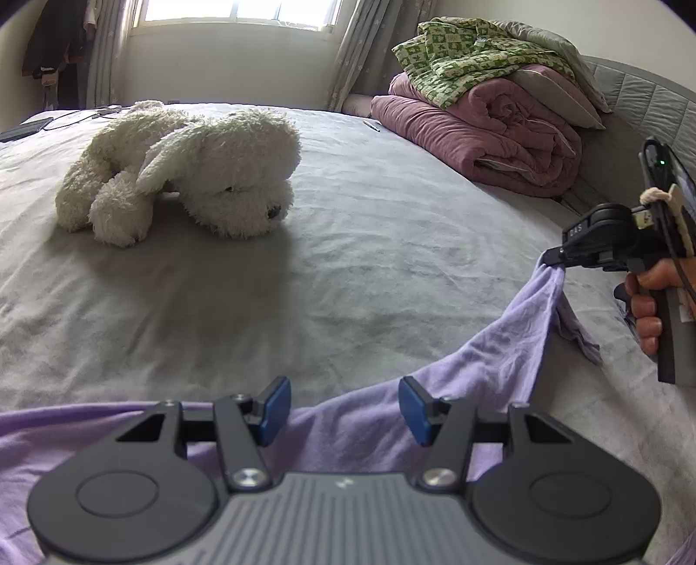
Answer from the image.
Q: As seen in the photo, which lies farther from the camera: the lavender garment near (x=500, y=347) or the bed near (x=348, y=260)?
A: bed
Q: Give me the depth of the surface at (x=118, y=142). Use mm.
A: 262
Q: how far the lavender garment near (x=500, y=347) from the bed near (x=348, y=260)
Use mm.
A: 154
